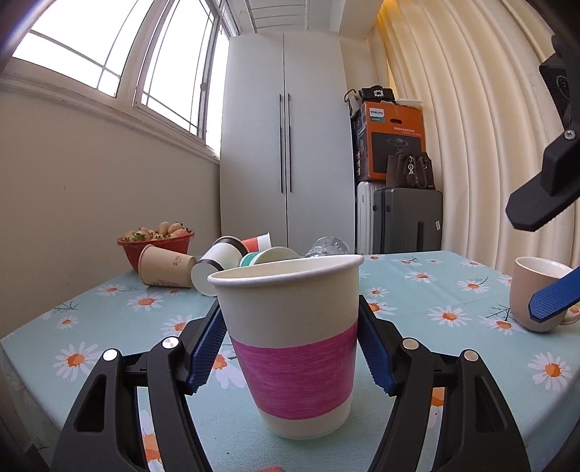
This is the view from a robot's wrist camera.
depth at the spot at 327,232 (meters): 1.7
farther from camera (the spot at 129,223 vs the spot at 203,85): spot at 203,85
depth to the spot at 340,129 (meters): 1.5
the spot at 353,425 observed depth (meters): 0.1
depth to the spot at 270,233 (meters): 1.7
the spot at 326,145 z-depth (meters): 1.5
